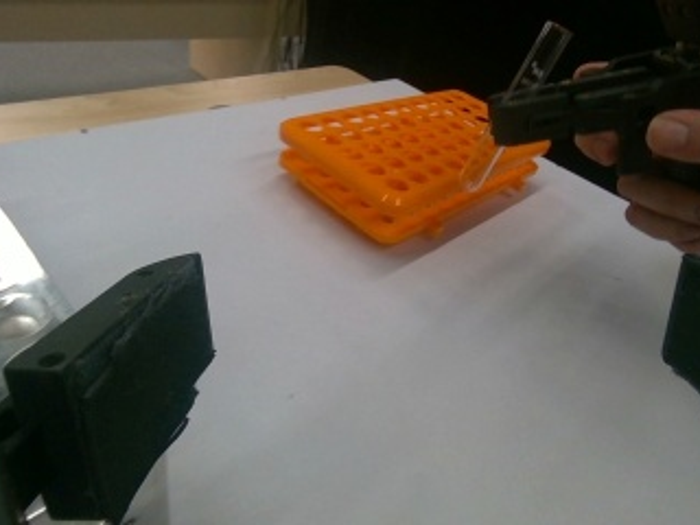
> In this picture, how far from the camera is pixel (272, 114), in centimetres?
It's roughly 47.4 cm from the lens.
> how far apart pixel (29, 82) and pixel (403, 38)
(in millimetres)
Around 1453 mm, point to point.
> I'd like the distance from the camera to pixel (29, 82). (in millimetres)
1871 mm or so.
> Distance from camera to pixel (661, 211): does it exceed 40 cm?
No
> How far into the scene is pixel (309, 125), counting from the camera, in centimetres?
36.7 cm, roughly.
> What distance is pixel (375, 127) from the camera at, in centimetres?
The depth is 38.3 cm.
